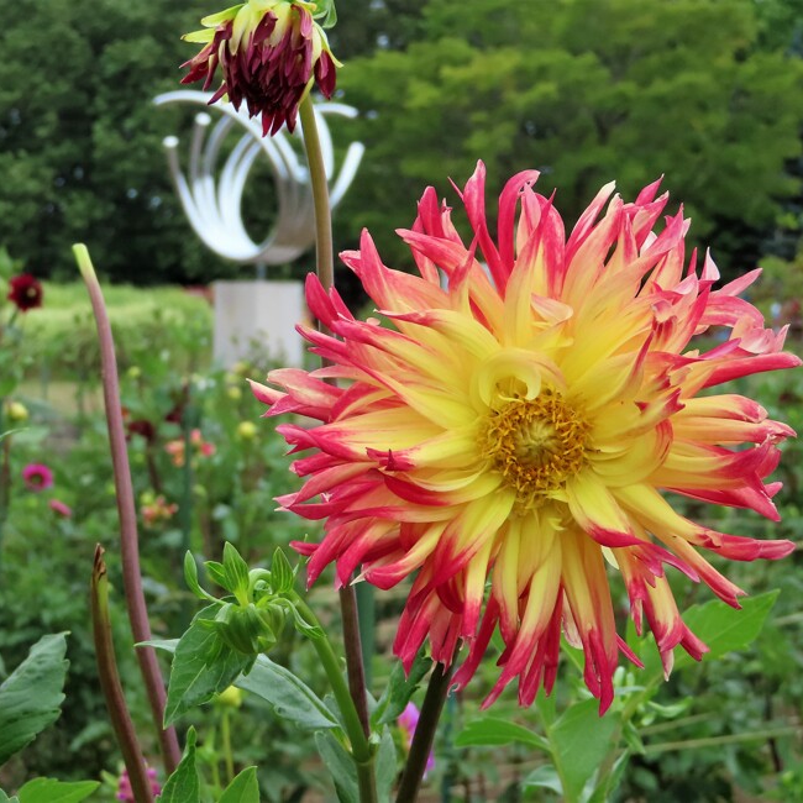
Prompt: The yellow flower center at 536,444 to point 486,316, how far?
(A) 53 millimetres
(B) 109 millimetres
Response: (A) 53 millimetres

Prompt: What's the camera's distance to point 534,334?
(A) 740 millimetres
(B) 407 millimetres
Response: (A) 740 millimetres

Prompt: depth of the yellow flower center
(A) 747 millimetres
(B) 197 millimetres
(C) 479 millimetres
(D) 307 millimetres
Response: (A) 747 millimetres

